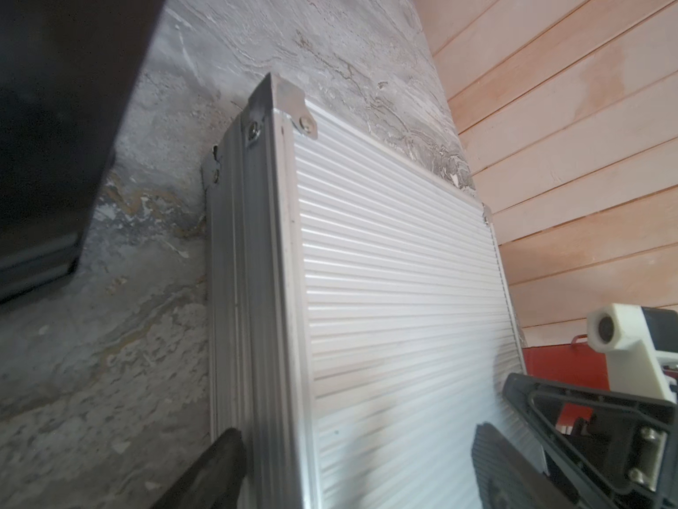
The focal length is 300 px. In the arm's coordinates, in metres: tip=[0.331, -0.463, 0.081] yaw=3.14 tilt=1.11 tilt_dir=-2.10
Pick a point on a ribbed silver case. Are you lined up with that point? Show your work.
Ribbed silver case: pixel (365, 348)
Where the gripper would land if it went straight down: (354, 438)
Error right in the image: about 0.005 m
Error up in the image: about 0.028 m
Image right, in the arm's axes = (cos(yaw), sin(yaw)) = (cos(3.14), sin(3.14)) = (-1.000, 0.002)
Image up, in the arm's axes = (-sin(yaw), cos(yaw)) = (-0.002, -1.000)
Move = error right * image right + error up * image up = 0.005 * (-1.000, 0.002) + 0.028 * (-0.002, -1.000) = (-0.005, -0.028) m
Goal = tip + move = (0.331, -0.463) + (-0.005, -0.028) = (0.326, -0.491) m
Distance to move = sqrt((-0.005)^2 + (-0.028)^2) = 0.028 m
Lined up (within 0.02 m)? 0.028 >= 0.02, so no
